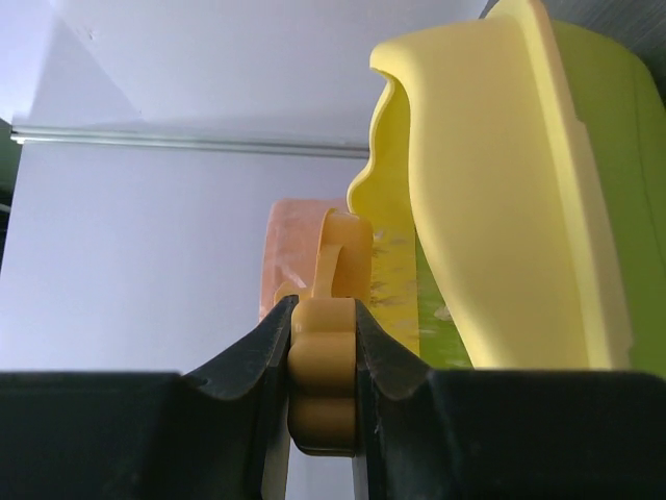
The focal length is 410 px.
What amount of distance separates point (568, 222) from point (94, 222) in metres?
1.03

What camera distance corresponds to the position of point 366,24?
57.0 cm

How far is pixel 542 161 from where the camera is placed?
18.3 cm

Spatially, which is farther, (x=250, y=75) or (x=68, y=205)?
(x=68, y=205)

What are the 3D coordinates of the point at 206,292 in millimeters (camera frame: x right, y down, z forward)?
(-283, 87, 955)

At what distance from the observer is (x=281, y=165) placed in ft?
3.27

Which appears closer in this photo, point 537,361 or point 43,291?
point 537,361

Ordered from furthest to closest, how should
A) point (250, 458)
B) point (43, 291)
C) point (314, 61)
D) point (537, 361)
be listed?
1. point (43, 291)
2. point (314, 61)
3. point (537, 361)
4. point (250, 458)

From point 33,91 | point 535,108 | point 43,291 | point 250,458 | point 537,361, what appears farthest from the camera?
point 43,291

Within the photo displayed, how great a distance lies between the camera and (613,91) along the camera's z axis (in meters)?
0.20

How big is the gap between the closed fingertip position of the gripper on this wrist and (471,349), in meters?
0.07

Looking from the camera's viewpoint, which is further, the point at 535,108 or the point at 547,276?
the point at 535,108

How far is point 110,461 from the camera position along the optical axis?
3.0 centimetres

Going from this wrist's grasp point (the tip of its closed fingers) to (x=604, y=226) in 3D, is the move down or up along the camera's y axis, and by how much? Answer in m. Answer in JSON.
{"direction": "up", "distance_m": 0.029}

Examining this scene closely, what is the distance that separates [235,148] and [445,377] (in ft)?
3.32

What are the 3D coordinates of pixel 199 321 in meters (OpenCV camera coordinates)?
(-0.297, 0.154, 0.946)

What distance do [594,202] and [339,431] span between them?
0.450 ft

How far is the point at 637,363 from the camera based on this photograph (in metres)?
0.15

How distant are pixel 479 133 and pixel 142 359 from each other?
3.070 ft

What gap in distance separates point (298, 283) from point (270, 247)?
0.05m

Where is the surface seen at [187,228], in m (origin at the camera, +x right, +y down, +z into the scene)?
(-0.332, -0.062, 0.971)

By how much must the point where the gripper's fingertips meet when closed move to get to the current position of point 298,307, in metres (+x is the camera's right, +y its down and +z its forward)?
(-0.006, -0.003, -0.033)

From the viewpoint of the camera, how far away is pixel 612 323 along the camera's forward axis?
143mm

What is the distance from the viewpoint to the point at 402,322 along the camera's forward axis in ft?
1.31

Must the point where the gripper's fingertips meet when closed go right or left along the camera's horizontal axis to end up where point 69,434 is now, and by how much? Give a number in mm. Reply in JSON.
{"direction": "left", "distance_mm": 18}

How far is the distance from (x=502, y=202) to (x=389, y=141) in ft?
0.68

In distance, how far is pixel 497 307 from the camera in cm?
16.1
